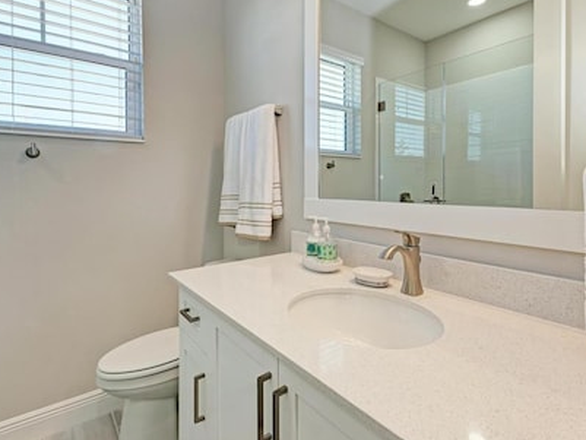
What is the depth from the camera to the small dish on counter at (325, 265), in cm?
114.6
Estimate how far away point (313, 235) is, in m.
1.206
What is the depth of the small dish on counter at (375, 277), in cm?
100.3
